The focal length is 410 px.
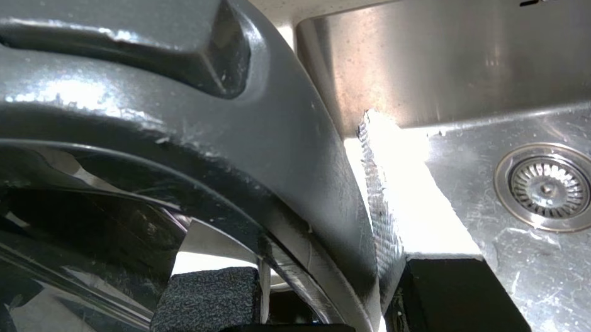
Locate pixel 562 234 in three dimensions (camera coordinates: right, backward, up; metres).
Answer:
(0.296, -0.461, -0.076)

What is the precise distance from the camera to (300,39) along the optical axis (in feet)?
1.402

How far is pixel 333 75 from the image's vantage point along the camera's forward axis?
1.516 feet

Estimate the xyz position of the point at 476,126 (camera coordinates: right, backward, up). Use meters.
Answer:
(0.236, -0.539, 0.052)

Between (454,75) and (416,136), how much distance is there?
103mm

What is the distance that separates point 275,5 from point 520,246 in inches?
14.93

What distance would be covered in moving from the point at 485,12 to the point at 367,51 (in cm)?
11.9

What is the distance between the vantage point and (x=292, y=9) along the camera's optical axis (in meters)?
0.416

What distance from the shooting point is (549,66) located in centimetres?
46.6

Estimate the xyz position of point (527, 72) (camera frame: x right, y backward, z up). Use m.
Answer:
(0.266, -0.472, 0.108)

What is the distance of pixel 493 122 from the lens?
1.761 feet

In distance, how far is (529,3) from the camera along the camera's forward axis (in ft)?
1.295

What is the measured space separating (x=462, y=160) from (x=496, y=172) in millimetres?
41

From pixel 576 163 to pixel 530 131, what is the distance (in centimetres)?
6.3

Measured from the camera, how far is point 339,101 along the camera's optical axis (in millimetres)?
497

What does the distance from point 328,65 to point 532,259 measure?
1.016 feet

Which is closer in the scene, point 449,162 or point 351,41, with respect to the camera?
point 351,41

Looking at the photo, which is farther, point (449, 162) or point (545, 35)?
point (449, 162)

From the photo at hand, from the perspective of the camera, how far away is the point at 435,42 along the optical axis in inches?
16.88

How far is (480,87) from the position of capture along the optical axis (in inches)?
19.20
